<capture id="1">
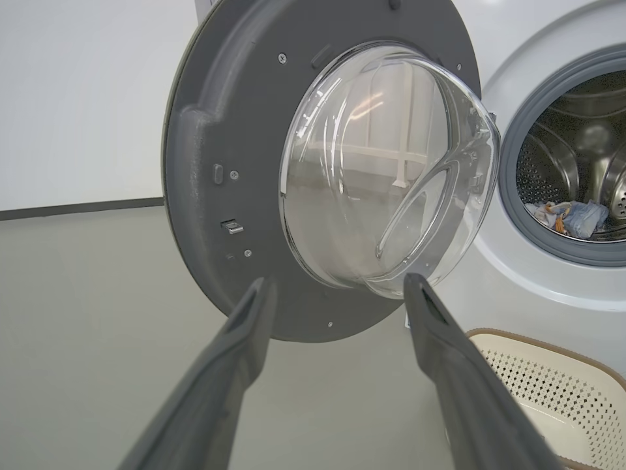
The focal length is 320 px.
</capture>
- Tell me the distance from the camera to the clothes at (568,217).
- 562 millimetres
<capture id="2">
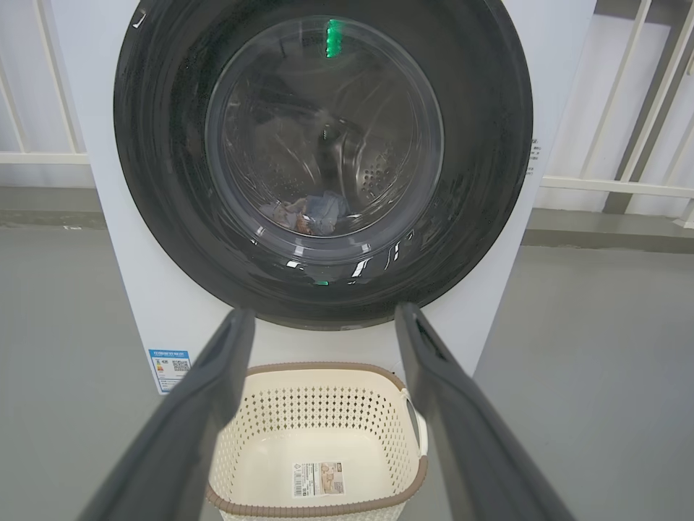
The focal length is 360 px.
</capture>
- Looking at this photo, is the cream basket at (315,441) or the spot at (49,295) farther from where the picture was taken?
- The spot at (49,295)
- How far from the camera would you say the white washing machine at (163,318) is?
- 549 millimetres
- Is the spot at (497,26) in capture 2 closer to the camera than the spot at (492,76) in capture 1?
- Yes
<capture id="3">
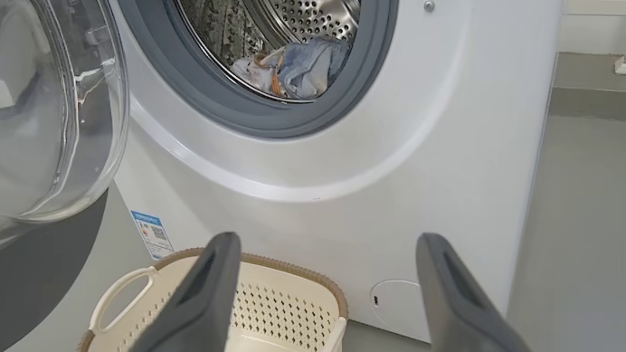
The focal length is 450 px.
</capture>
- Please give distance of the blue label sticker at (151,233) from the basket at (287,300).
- 283 millimetres
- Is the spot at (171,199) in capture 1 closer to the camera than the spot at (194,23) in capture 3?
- Yes
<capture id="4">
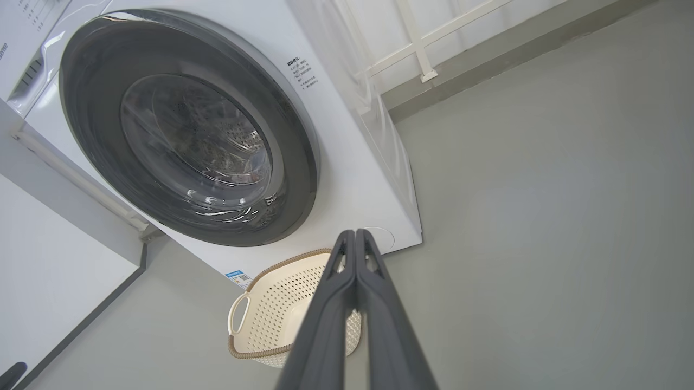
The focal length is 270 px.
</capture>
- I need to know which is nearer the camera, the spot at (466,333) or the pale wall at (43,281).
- The spot at (466,333)
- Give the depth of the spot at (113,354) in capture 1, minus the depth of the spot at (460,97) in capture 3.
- 426 millimetres
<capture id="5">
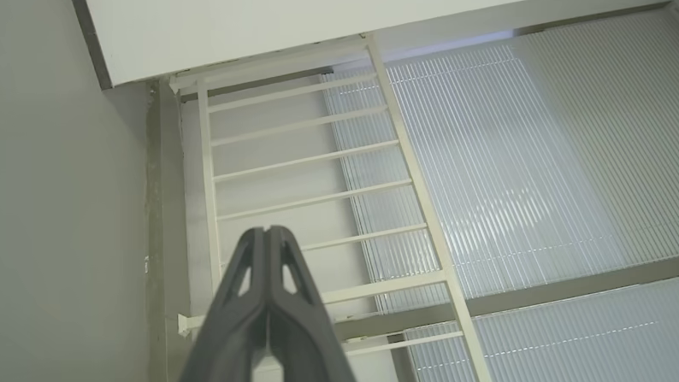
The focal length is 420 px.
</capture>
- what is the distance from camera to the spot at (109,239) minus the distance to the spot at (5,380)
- 448 millimetres
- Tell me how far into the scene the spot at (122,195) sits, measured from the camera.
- 1255 millimetres
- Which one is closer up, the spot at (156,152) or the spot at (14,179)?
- The spot at (14,179)
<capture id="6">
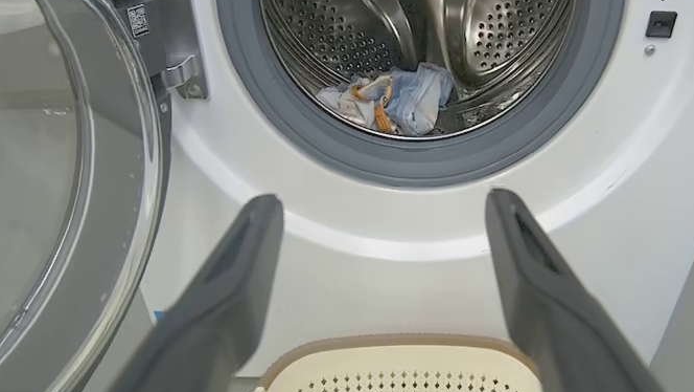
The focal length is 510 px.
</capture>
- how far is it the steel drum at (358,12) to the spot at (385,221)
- 355 millimetres
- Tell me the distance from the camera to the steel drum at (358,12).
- 721 millimetres
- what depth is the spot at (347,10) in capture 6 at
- 720 millimetres
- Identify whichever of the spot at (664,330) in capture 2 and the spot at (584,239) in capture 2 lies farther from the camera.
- The spot at (584,239) in capture 2
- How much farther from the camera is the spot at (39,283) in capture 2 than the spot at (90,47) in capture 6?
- 631 millimetres
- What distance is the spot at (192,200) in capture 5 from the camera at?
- 1522 millimetres
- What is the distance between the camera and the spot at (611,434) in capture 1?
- 454 millimetres
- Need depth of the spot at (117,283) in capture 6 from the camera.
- 304 millimetres
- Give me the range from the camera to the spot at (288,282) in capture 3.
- 572 millimetres
